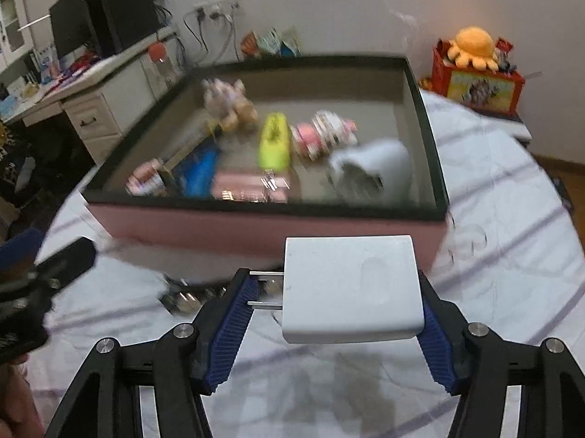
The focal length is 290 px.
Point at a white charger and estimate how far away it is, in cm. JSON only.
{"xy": [350, 290], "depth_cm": 9.5}
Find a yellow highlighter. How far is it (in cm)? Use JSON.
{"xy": [276, 133], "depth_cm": 26.8}
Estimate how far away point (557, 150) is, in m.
1.168
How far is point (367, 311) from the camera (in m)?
0.090
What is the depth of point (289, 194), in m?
0.179
